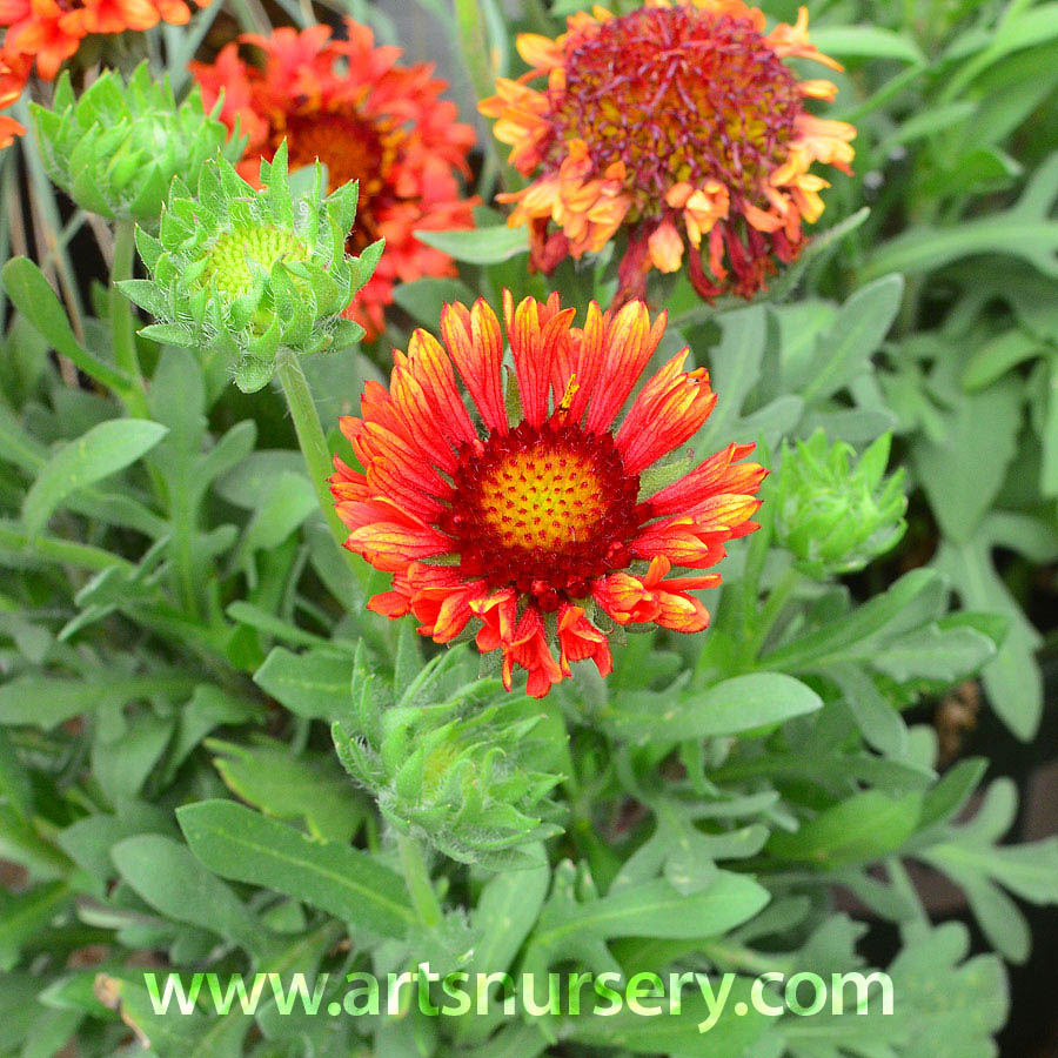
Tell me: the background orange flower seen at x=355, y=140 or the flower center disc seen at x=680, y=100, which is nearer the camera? flower center disc
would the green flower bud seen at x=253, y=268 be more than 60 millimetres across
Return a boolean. False
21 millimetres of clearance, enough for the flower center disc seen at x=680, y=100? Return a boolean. False
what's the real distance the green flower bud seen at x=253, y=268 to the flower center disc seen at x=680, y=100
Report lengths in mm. 92
